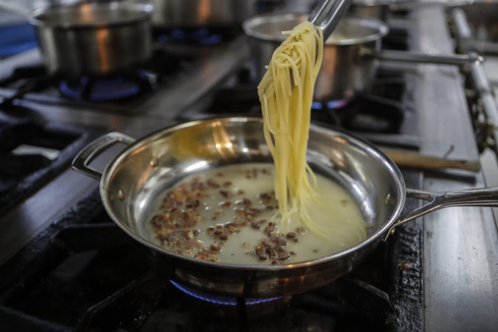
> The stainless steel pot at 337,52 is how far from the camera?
88.4 centimetres
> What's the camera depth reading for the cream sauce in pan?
74.3 centimetres
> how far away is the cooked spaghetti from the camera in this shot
78.8 centimetres
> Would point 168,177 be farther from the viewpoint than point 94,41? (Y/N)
N
